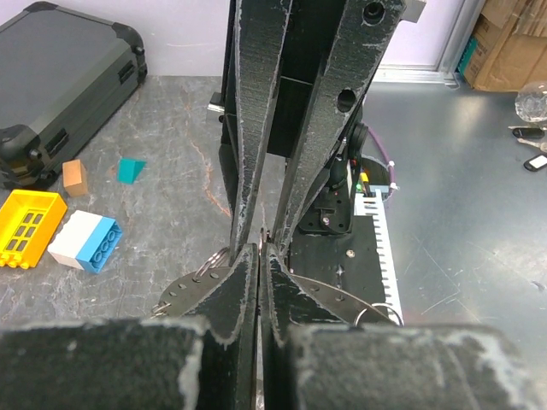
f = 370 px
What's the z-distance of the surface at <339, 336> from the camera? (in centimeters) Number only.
3.3
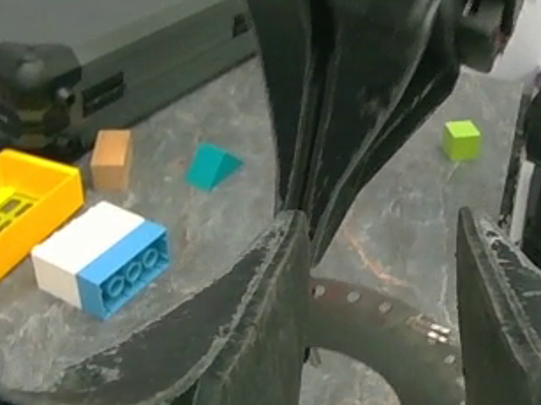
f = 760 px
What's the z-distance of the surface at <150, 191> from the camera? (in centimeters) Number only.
61.9
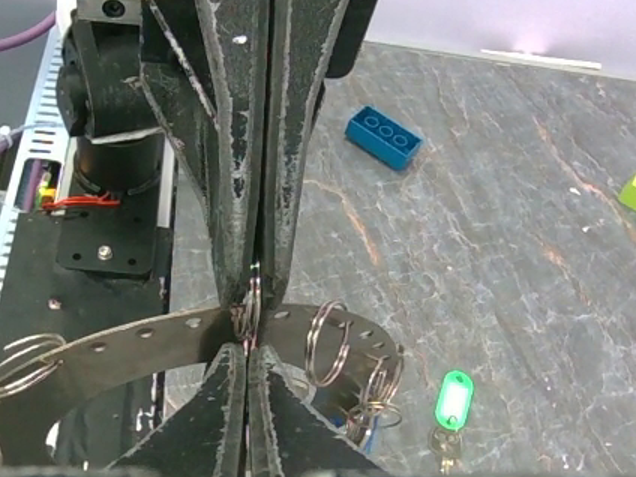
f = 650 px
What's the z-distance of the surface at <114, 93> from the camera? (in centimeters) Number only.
39.6
